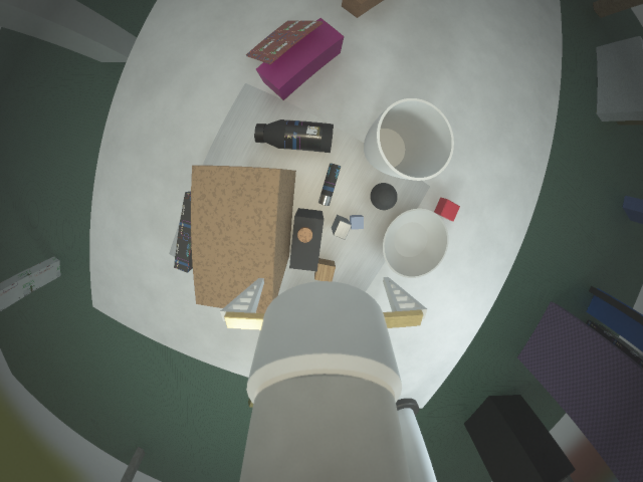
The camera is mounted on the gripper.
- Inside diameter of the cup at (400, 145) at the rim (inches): 3.4
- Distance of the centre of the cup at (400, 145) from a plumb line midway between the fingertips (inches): 6.3
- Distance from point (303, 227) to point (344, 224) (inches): 2.4
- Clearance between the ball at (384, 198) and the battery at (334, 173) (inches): 2.2
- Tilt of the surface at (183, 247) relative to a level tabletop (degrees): 0
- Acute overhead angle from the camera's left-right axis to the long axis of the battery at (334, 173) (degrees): 74
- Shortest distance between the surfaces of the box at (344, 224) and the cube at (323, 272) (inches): 2.0
